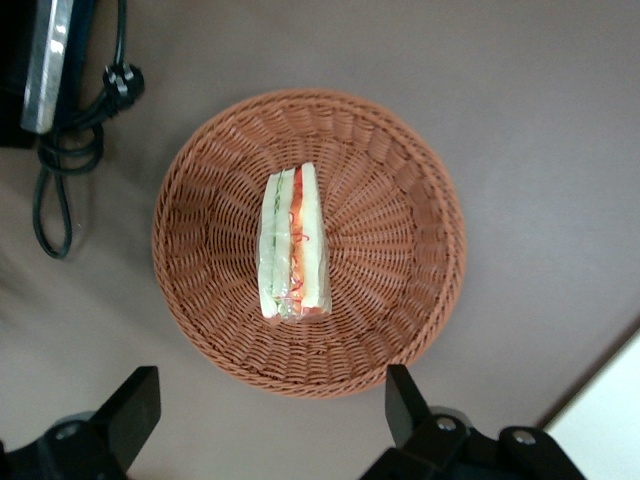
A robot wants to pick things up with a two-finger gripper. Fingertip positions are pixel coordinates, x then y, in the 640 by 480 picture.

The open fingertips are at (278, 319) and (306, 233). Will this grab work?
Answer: No

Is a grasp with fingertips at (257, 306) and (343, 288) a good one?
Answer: Yes

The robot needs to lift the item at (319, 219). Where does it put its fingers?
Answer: [[245, 284], [338, 264]]

